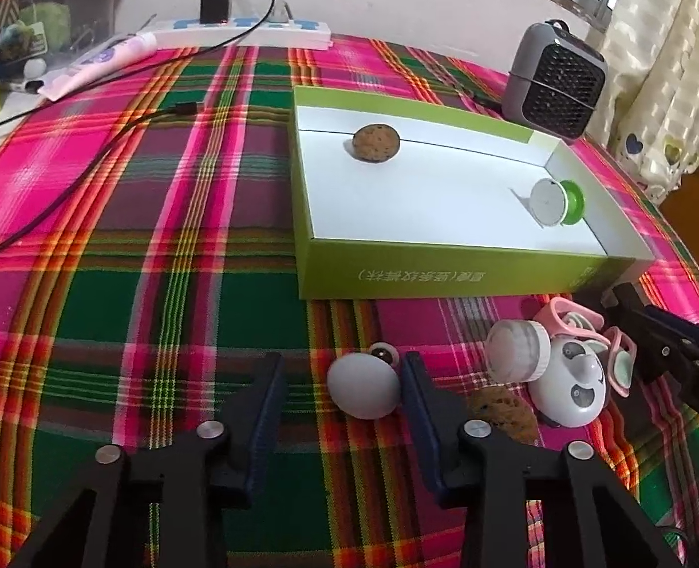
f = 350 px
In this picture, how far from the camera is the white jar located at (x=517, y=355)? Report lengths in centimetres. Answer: 12.5
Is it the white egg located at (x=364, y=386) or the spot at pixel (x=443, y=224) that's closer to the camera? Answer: white egg located at (x=364, y=386)
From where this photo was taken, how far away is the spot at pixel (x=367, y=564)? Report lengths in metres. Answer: 0.090
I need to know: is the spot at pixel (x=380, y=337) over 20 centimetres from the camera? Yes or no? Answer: No.
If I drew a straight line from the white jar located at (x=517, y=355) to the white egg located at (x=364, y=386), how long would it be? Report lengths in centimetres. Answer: 6.3
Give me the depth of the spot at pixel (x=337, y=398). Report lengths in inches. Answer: 4.5
